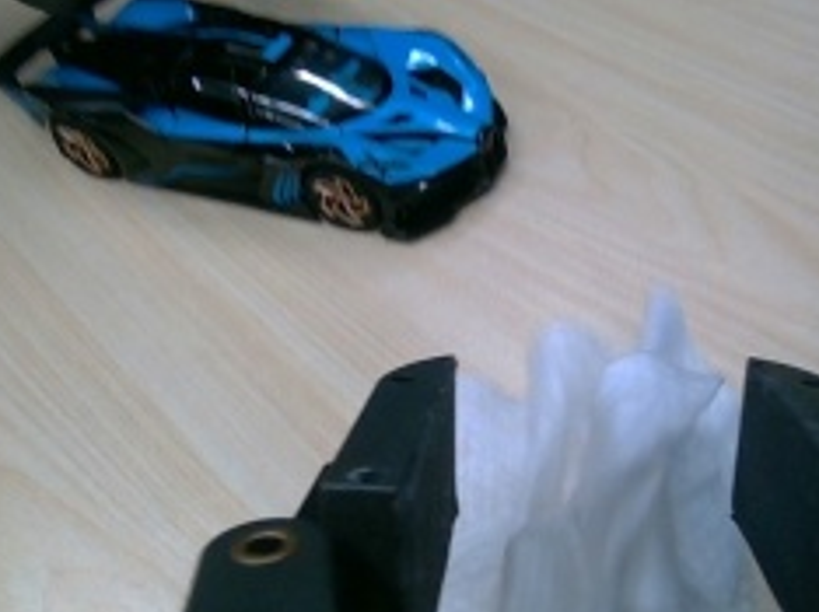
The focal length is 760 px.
What would the toy car measure tip to tip? (Unit: cm) Answer in JSON.

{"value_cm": 15.5}

Can you tell how far the toy car is from the camera? (Unit: cm) Answer in JSON.

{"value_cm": 21.0}

